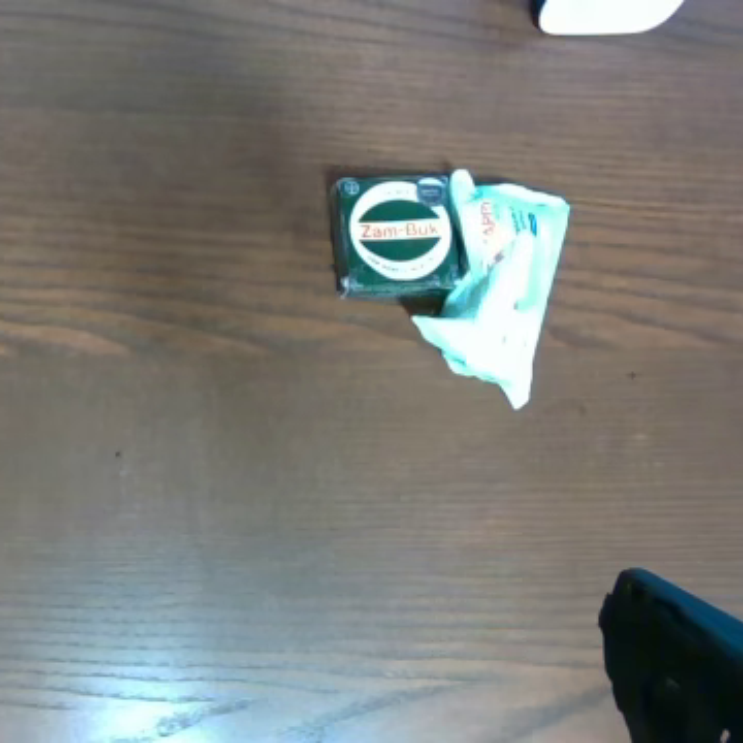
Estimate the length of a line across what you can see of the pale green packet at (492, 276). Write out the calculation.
Actual size ≈ 11.0 cm
Endpoints: (466, 375), (517, 186)
Apparent size = √((517 - 466)² + (375 - 186)²) = 196 px
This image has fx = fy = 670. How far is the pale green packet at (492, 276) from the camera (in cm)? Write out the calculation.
Depth = focal length × actual size / apparent size = 670 × 11.0 / 196 = 37.6 cm
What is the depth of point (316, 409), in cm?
36.8
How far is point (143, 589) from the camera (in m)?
0.345
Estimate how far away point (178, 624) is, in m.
0.344
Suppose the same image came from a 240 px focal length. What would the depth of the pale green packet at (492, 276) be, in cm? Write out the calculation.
Depth = focal length × actual size / apparent size = 240 × 11.0 / 196 = 13.5 cm
